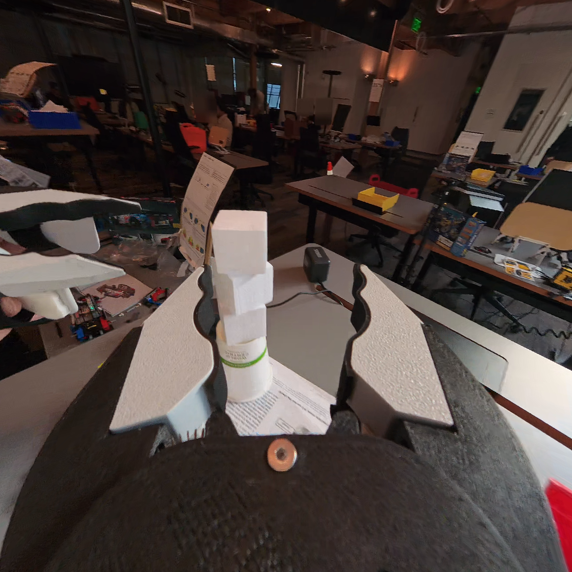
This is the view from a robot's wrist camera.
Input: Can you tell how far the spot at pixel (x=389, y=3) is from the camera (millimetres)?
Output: 4620
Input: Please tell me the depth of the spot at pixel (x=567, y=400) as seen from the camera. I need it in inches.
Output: 15.5
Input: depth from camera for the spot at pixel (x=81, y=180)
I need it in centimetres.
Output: 407.0
